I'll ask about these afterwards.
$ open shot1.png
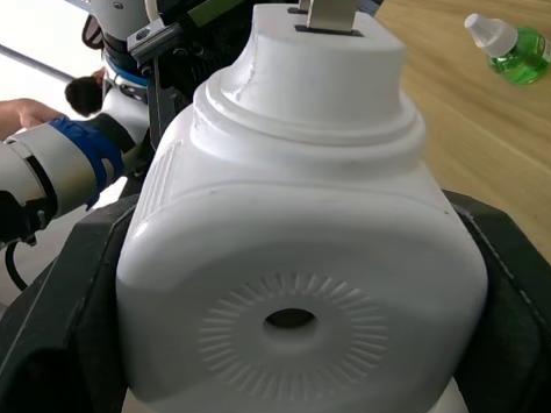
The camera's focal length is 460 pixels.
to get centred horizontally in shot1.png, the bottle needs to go left.
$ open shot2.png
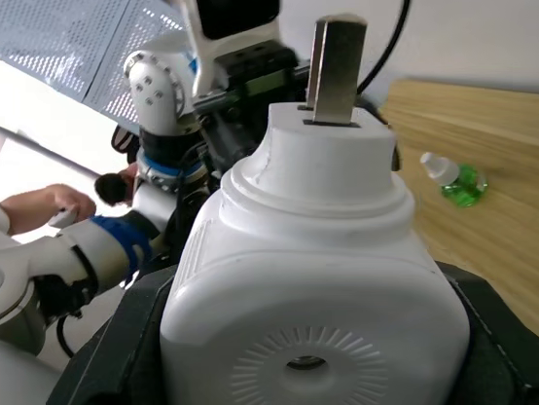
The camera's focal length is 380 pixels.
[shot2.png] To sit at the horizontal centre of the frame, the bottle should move left.
